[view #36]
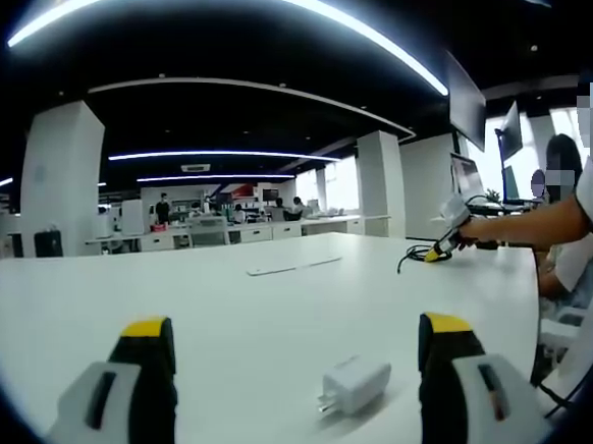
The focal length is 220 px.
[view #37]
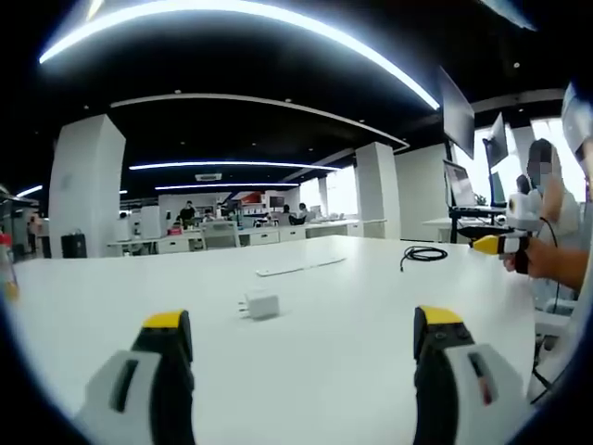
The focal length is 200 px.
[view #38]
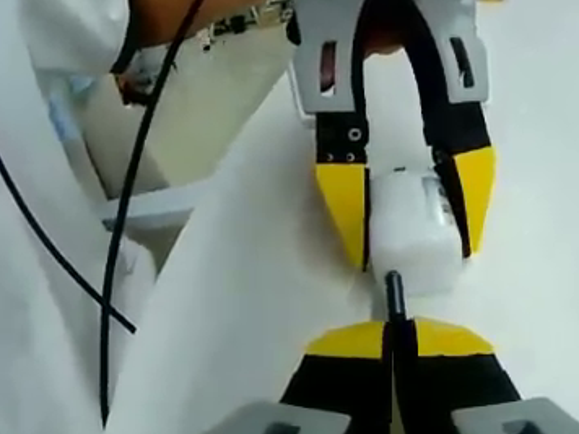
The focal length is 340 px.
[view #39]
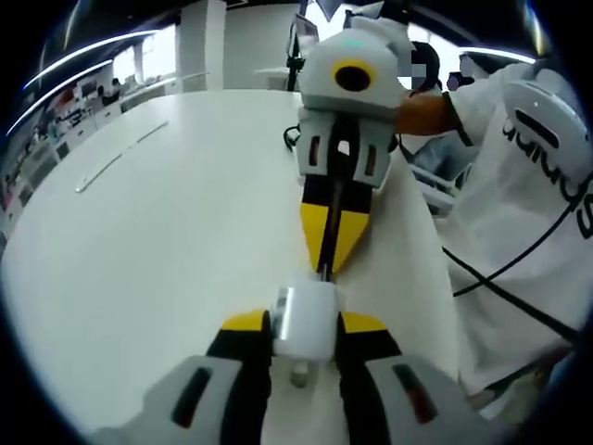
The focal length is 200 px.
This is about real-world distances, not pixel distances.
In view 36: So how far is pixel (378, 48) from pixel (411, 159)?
367 centimetres
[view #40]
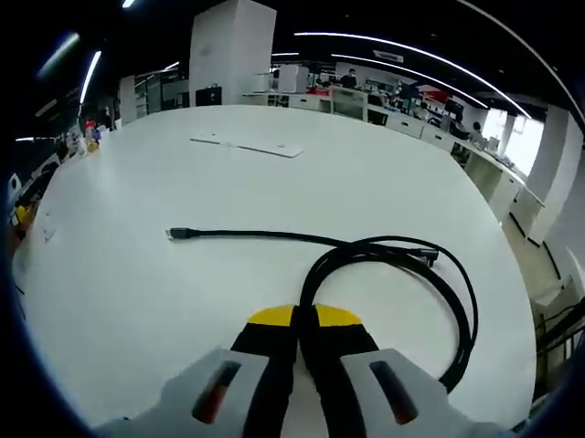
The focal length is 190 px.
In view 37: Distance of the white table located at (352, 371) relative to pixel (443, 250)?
62 centimetres
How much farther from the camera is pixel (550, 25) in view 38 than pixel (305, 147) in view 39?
26 centimetres
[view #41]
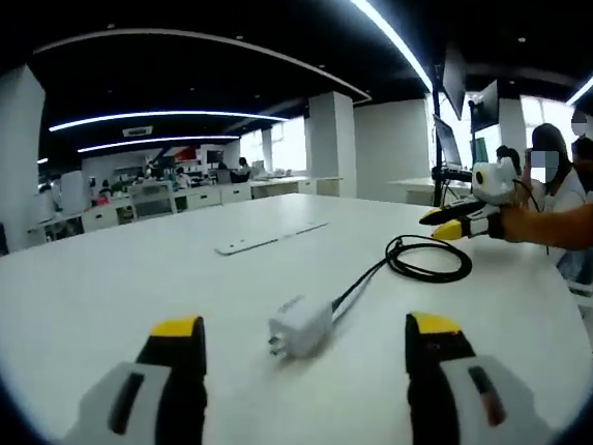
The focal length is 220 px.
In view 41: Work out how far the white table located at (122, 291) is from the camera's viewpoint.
24 centimetres
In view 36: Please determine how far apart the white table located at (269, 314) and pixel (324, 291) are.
13 centimetres
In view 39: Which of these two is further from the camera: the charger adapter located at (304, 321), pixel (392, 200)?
pixel (392, 200)
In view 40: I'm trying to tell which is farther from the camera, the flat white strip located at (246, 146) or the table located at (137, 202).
the flat white strip
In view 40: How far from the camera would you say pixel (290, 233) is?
18 centimetres
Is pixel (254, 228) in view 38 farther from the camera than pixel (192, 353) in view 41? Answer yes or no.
yes
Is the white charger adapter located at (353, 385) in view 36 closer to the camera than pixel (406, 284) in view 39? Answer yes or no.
yes
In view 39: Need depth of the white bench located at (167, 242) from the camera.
16 centimetres
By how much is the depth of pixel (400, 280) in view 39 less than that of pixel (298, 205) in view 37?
612 centimetres
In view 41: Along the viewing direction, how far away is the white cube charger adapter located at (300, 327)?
15 centimetres
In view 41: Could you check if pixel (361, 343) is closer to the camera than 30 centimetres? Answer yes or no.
yes
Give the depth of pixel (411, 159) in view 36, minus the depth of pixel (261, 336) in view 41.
473 centimetres
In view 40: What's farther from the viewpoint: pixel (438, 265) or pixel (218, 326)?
pixel (438, 265)
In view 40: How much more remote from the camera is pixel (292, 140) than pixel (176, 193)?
19 centimetres
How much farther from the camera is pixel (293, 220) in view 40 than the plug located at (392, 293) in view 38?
7 centimetres
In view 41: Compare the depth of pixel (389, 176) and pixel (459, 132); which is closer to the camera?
pixel (459, 132)
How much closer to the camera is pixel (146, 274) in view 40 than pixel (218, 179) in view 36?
585 centimetres
